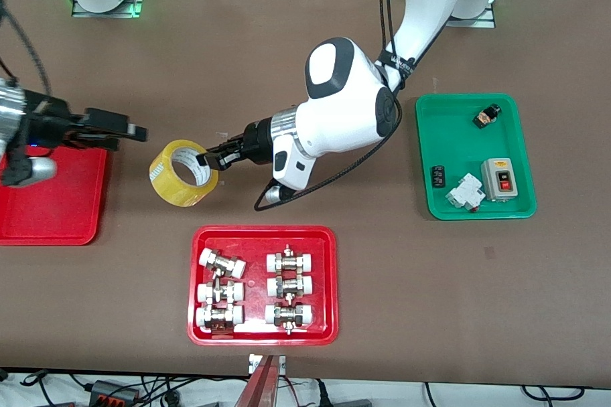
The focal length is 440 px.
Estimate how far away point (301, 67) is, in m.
1.212
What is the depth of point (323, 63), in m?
0.643
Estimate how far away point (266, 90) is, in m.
1.190
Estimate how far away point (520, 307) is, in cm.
100.8
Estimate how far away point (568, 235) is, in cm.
106.0
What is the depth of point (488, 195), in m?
1.060
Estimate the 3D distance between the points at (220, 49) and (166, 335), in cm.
76.0
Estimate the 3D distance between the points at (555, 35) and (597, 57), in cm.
12.7
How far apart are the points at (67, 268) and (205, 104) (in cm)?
53.0
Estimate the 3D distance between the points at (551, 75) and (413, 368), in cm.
86.2
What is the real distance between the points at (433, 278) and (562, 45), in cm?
77.1
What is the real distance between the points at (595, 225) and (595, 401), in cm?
39.4
